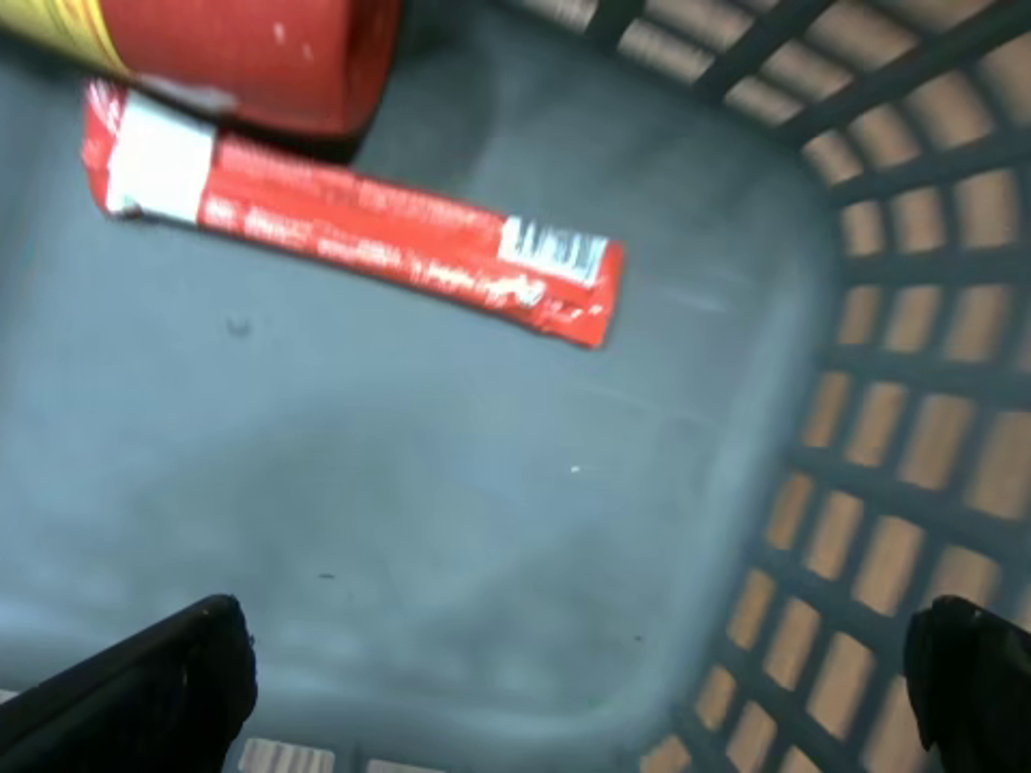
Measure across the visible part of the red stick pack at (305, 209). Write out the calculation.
True span ~ 15.5 cm
Edges: (85, 140), (613, 306)
Span in pixels = sqrt((613 - 85)**2 + (306 - 140)**2) = 553 px
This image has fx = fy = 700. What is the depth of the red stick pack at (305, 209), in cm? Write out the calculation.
Distance from the camera = focal length * true span / span in pixels = 700 * 15.5 / 553 = 19.6 cm
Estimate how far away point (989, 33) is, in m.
0.15
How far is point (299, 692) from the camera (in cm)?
21.8
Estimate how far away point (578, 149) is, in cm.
22.2
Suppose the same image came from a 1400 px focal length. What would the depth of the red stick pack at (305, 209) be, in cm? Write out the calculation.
Distance from the camera = focal length * true span / span in pixels = 1400 * 15.5 / 553 = 39.2 cm
